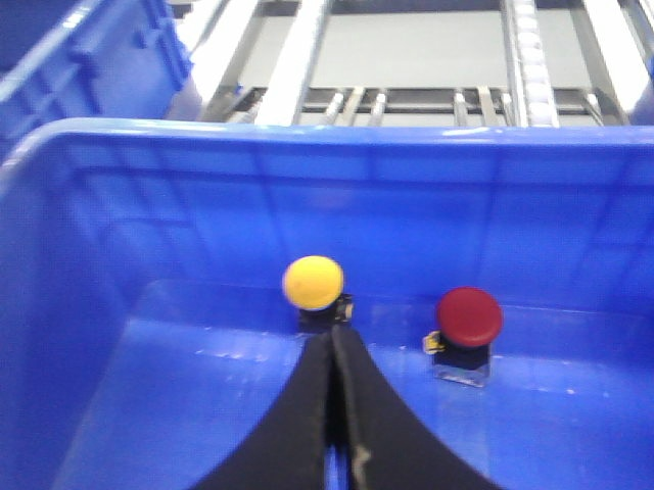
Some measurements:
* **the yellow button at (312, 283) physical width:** 1.5 inches.
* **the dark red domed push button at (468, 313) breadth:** 1.4 inches.
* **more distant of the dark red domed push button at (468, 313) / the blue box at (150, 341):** The blue box.
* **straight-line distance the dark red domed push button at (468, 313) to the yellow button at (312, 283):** 3.7 inches.
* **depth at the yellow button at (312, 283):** 12.0 inches.
